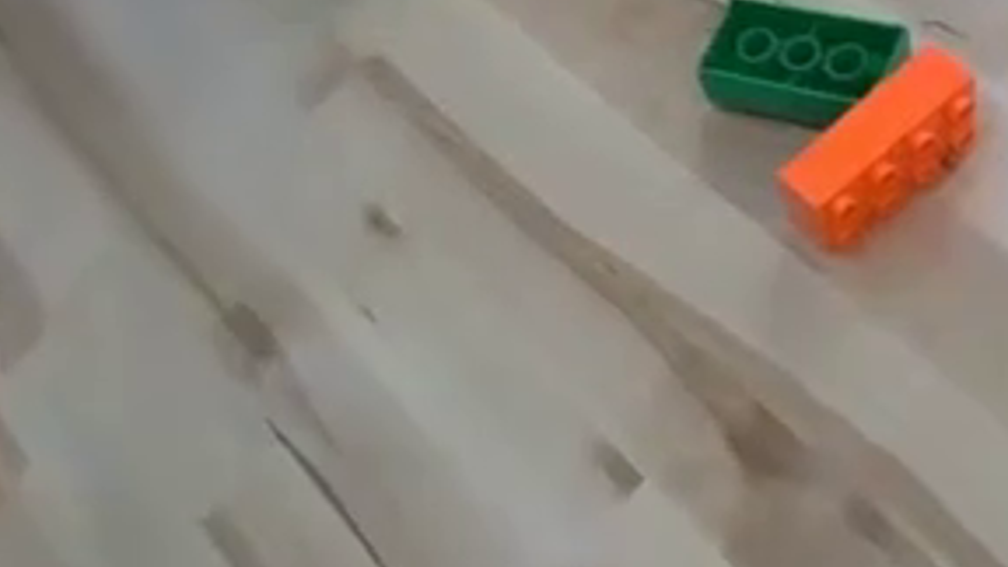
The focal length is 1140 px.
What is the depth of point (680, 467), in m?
0.372
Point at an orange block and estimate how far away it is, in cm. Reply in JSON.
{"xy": [901, 134], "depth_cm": 34.9}
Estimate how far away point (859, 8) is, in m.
0.403
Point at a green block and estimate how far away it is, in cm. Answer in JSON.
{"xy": [799, 61], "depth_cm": 39.0}
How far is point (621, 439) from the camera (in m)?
0.382
